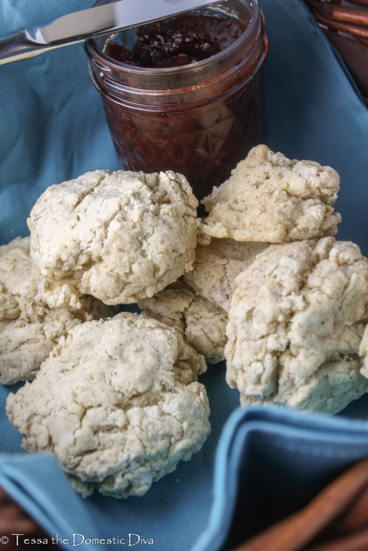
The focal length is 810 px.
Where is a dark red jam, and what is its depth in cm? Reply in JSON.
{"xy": [185, 94], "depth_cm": 32.2}
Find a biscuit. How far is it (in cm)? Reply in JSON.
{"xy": [116, 405], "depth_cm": 28.3}
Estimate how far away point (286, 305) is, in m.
0.269
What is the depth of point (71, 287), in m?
0.311
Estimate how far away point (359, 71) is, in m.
0.353
